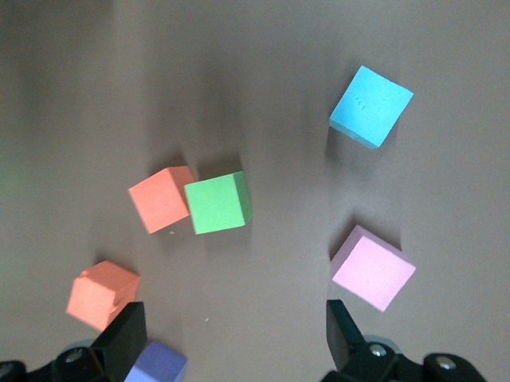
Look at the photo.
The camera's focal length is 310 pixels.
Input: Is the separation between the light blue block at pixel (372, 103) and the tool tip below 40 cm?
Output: yes
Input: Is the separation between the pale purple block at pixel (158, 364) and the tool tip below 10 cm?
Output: no
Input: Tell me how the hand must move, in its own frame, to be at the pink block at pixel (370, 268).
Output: right: 13.0 cm, then down: 3.7 cm, then forward: 15.0 cm
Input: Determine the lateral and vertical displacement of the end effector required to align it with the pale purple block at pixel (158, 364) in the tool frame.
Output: left: 12.1 cm, then down: 20.2 cm
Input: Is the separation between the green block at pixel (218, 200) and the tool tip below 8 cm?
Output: no
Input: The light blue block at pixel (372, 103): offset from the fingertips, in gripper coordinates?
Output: right: 12.7 cm, then up: 13.0 cm, then forward: 15.5 cm
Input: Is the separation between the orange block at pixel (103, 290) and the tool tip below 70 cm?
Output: yes
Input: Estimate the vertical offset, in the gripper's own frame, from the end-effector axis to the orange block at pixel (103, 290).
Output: down: 9.3 cm
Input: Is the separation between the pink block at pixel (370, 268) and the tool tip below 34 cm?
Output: yes
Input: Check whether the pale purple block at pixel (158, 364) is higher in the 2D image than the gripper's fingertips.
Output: no
